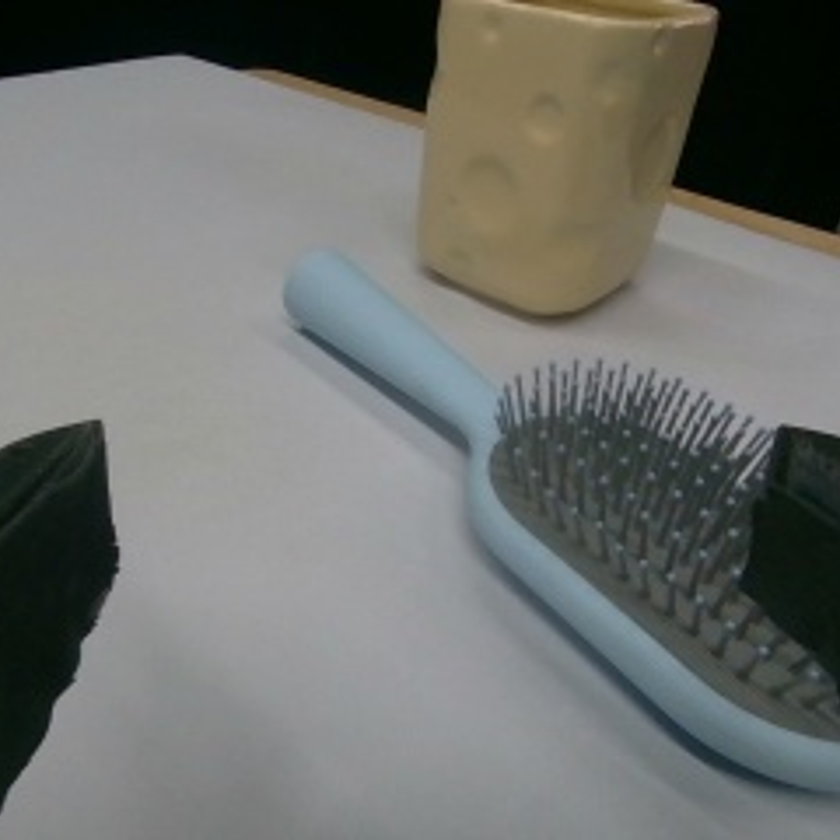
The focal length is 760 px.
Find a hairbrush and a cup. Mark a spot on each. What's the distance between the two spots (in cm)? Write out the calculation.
Hairbrush: at (614, 467), depth ≈ 18.9 cm
Cup: at (568, 78), depth ≈ 25.2 cm
Gap across the image ≈ 12.5 cm
Depth gap = 25.2 - 18.9 = 6.3 cm
Distance = √(gap across the image² + depth gap²) = √(12.5² + 6.3²) = 14.0 cm
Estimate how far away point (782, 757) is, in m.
0.15
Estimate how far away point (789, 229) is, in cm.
46.1
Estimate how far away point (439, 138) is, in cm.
29.7
